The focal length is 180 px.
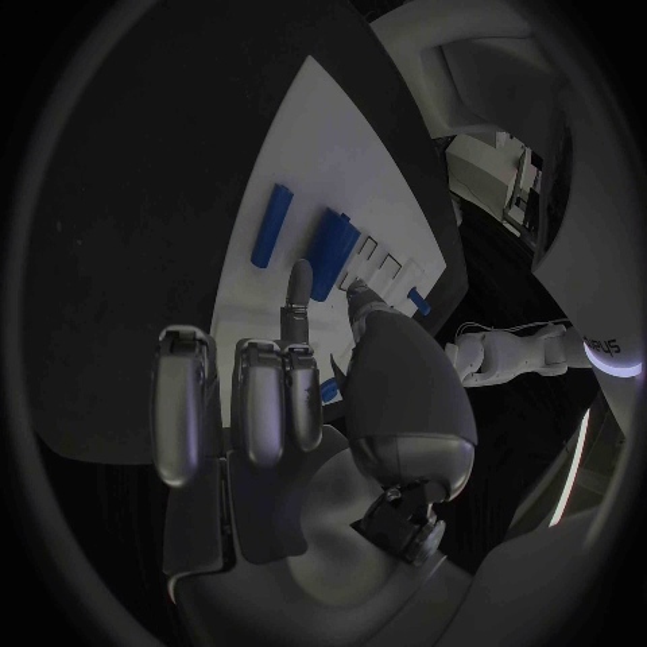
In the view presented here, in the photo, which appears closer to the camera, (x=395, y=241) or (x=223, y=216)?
(x=223, y=216)

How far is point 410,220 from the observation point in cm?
20.8

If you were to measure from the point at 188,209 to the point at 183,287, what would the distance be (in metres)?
0.053

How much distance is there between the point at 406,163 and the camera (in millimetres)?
159

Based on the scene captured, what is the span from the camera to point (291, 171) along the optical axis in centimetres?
12.0

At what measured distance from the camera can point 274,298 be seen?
181mm

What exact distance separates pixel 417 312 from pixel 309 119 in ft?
1.252

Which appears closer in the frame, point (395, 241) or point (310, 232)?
point (310, 232)

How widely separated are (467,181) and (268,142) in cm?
161.3

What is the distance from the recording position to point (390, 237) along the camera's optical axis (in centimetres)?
20.9

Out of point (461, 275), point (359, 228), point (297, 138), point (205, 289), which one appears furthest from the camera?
point (461, 275)

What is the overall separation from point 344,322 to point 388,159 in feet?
0.584

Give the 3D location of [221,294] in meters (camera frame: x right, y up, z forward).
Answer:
(-0.084, 0.020, 0.145)

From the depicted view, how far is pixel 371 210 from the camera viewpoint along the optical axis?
17.4 centimetres

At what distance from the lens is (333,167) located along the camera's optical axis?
13.2cm

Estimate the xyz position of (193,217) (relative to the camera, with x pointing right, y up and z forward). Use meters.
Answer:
(-0.088, 0.059, 0.103)

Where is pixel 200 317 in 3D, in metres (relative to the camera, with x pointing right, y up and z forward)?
(-0.110, 0.004, 0.148)

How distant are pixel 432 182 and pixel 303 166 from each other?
7.32 inches

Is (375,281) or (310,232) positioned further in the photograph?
(375,281)

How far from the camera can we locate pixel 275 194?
0.365 ft

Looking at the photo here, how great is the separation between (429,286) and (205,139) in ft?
1.323

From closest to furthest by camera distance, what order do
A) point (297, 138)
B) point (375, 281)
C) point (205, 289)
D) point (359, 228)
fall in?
point (297, 138)
point (205, 289)
point (359, 228)
point (375, 281)

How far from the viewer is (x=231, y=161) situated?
0.313ft
